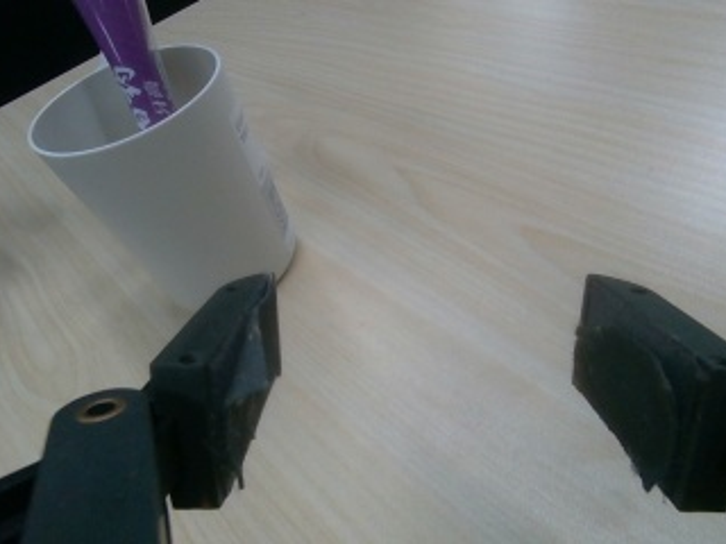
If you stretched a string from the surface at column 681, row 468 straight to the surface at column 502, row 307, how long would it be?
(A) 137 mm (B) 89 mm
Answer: A
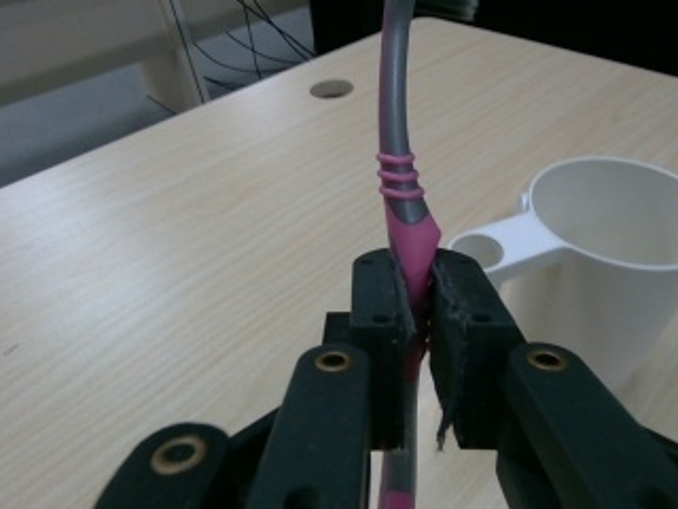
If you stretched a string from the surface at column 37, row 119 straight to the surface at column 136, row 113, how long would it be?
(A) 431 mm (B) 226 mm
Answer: A
